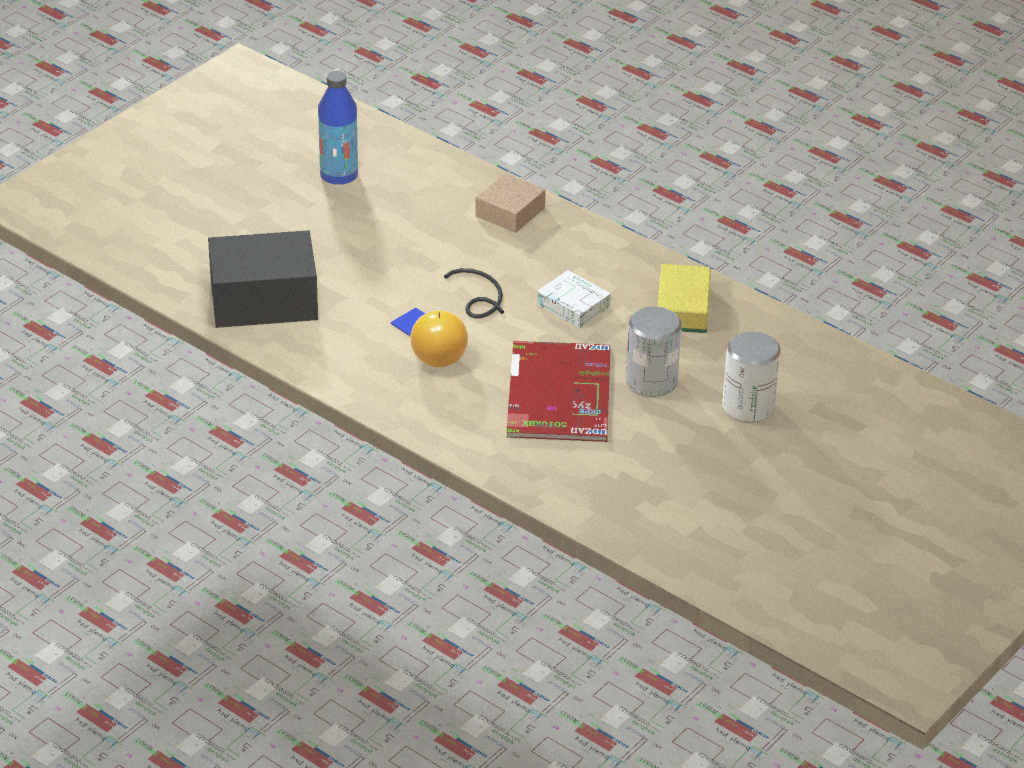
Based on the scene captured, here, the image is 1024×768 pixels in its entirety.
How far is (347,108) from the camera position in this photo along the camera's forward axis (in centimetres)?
427.5

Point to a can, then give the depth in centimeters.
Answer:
[653, 351], 390.7 centimeters

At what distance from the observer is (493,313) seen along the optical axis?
4106 millimetres

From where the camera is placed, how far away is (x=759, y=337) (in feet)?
12.777

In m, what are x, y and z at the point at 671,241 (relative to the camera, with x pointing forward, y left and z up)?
(5.506, -0.312, 0.279)

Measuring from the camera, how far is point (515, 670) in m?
4.583

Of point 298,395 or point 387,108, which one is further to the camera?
point 387,108

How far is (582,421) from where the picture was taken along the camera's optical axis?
390.4 cm

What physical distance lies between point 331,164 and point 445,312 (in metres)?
0.455

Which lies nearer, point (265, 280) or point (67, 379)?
point (265, 280)

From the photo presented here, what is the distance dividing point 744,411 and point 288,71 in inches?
44.02

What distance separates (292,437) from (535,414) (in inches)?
46.97

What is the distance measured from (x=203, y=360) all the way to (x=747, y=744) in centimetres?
134.1

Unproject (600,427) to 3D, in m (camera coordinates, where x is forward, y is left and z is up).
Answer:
(3.894, -0.122, -0.060)

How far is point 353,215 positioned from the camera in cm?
428.9

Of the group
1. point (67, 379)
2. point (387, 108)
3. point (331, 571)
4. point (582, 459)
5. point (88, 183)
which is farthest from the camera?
point (387, 108)

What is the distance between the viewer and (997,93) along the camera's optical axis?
5.935 metres

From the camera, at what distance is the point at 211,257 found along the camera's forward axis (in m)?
4.064
